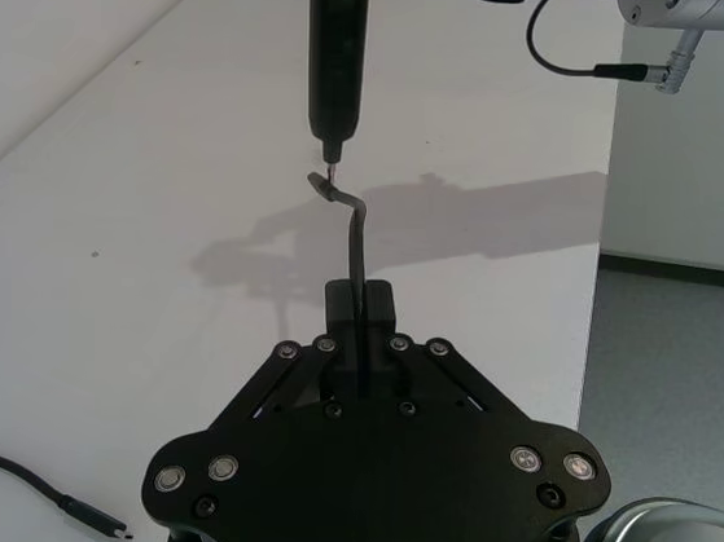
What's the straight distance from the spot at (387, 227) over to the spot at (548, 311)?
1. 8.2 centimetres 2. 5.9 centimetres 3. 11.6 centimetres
3
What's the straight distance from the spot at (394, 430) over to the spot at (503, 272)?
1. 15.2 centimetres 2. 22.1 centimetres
2
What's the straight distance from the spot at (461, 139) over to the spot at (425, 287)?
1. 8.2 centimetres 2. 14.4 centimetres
2
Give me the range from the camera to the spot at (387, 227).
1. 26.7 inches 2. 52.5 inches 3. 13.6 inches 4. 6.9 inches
3
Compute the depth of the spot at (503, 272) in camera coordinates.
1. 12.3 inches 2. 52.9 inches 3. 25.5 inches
1
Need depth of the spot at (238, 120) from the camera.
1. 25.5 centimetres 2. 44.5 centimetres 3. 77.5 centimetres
2
